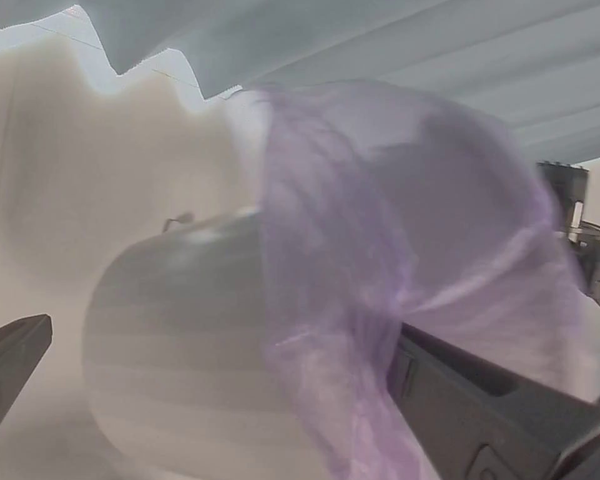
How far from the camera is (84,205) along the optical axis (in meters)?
0.430

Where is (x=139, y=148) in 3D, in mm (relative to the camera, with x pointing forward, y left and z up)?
(523, 289, 163)

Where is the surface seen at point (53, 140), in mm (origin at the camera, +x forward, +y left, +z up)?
(360, 353, 134)

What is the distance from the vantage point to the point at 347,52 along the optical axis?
58.0cm

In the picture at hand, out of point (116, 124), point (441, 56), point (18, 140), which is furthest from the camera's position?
point (441, 56)

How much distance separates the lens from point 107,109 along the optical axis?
1.454ft

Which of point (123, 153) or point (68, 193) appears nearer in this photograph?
point (68, 193)

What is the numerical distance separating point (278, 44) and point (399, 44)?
0.826 ft

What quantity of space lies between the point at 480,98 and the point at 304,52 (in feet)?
1.584

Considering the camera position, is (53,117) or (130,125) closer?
(53,117)

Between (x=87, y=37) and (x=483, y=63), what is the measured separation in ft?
2.453

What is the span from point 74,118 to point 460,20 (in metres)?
0.699

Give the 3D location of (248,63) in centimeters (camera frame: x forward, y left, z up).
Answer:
(52.8, 8.1, 31.7)

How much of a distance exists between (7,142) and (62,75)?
5.80 inches

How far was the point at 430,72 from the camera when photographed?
600 mm

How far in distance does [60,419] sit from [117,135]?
48.4 centimetres

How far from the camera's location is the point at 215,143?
2.305 feet

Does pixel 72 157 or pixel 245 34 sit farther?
pixel 245 34

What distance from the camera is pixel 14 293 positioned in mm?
346

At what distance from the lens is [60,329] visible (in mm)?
407

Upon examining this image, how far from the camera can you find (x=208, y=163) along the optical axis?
26.75 inches

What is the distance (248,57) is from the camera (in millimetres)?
516

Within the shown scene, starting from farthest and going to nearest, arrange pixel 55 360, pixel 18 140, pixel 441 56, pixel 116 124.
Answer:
pixel 441 56 → pixel 116 124 → pixel 55 360 → pixel 18 140
